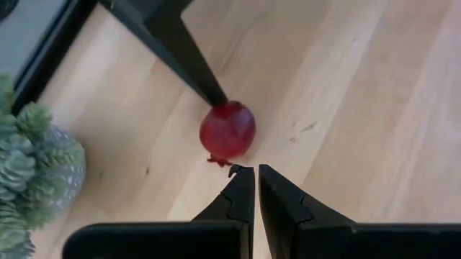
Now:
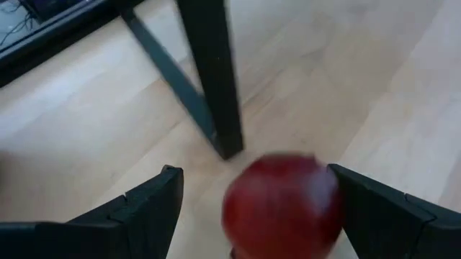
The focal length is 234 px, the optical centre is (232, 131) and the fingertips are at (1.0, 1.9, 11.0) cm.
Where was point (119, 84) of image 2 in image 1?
[128, 70]
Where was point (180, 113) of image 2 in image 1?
[181, 83]
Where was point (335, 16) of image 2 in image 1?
out of view
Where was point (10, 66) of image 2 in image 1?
[35, 85]
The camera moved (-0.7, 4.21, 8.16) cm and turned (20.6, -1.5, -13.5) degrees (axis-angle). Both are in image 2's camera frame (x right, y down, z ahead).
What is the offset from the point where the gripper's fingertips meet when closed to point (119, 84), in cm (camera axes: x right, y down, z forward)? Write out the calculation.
In image 1: (128, 70)
Lens distortion: small
Corrected for the turn = (128, 70) rotated by (-20.6, 1.5, 13.5) degrees = (146, 134)
Shift in y = 134 − 84 = 50 px
Pixels from centre = 134 − 131 = 3 px
Depth = (focal length × move down − pixels from centre × move ahead) ÷ shift = (234 × 4.21 − 3 × 8.16) ÷ 50 = (985.14 − 24.48) ÷ 50 = 960.66 ÷ 50 = 19.2 cm
Right of the camera = (x − centre x) × depth ÷ focal length = (119 − 232) × 19.2 ÷ 234 = -9.3 cm
Down from the camera = (y − centre y) × depth ÷ focal length = (84 − 131) × 19.2 ÷ 234 = -3.9 cm
From the fingertips = (right, down, depth) − fingertips = (-9.3, -3.9, 19.2) − (1.0, 1.9, 11.0) = (-10.3, -5.8, 8.2) cm
Between the fingers? no
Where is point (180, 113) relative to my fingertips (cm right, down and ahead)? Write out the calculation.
In image 1: (181, 83)
Lens distortion: small
Corrected for the turn = (181, 83) rotated by (-20.6, 1.5, 13.5) degrees = (191, 158)
Shift in y = 158 − 113 = 45 px
Pixels from centre = 158 − 131 = 27 px
Depth = (focal length × move down − pixels from centre × move ahead) ÷ shift = (234 × 4.21 − 27 × 8.16) ÷ 45 = (985.14 − 220.32) ÷ 45 = 764.82 ÷ 45 = 17.0 cm
Right of the camera = (x − centre x) × depth ÷ focal length = (180 − 232) × 17.0 ÷ 234 = -3.8 cm
Down from the camera = (y − centre y) × depth ÷ focal length = (113 − 131) × 17.0 ÷ 234 = -1.3 cm
From the fingertips = (right, down, depth) − fingertips = (-3.8, -1.3, 17.0) − (1.0, 1.9, 11.0) = (-4.8, -3.2, 6.0) cm
Between the fingers? no
